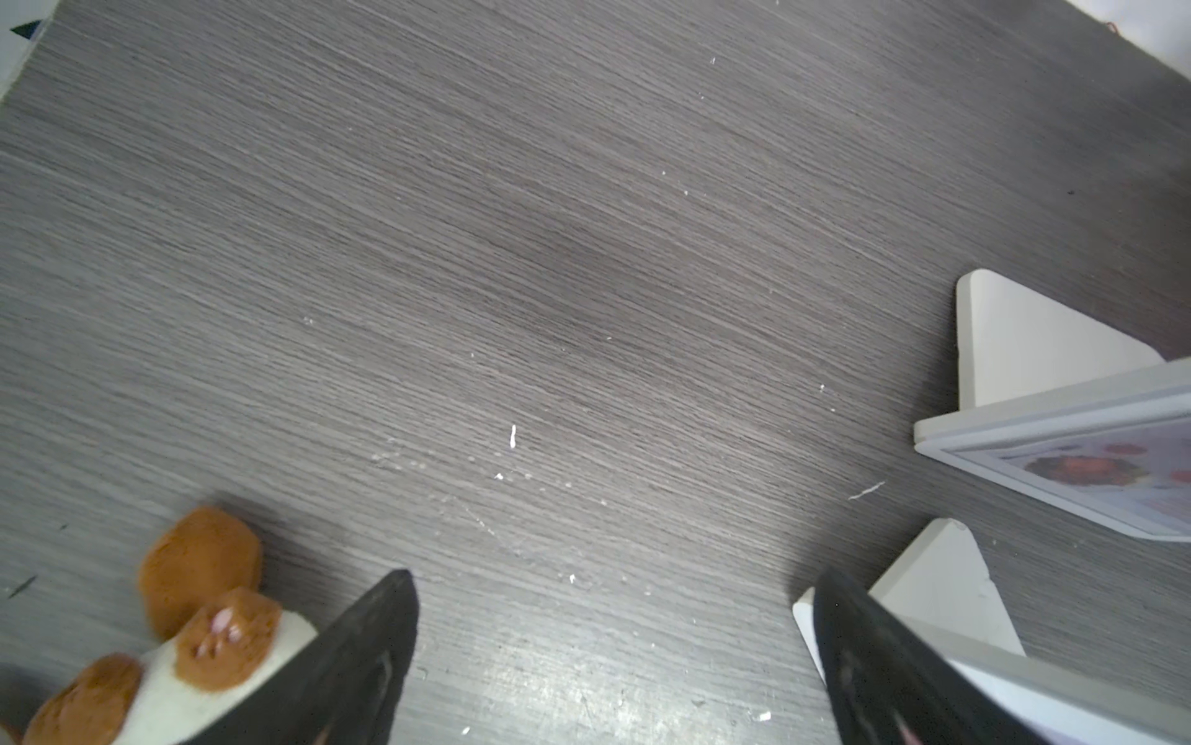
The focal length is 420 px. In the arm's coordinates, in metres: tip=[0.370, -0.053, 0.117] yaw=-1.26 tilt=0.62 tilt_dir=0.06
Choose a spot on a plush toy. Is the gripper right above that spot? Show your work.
Plush toy: at (151, 699)
Spot straight below the gripper: (567, 504)
Gap right in the picture: about -0.135 m
Gap up in the picture: about -0.045 m
Picture right, in the arm's axes = (cos(yaw), sin(yaw)) = (cos(-1.26), sin(-1.26)) = (0.306, -0.952)
Picture up, in the arm's axes = (-sin(yaw), cos(yaw)) = (0.952, 0.306)
Move = gap right * picture right + gap up * picture up = -0.135 * (0.306, -0.952) + (-0.045) * (0.952, 0.306) = (-0.084, 0.115) m
Goal = tip + move = (0.370, -0.053) + (-0.084, 0.115) = (0.286, 0.062) m
Length of the move = sqrt((-0.084)^2 + 0.115^2) = 0.142 m
Lined up (within 0.02 m)? 0.142 >= 0.02, so no
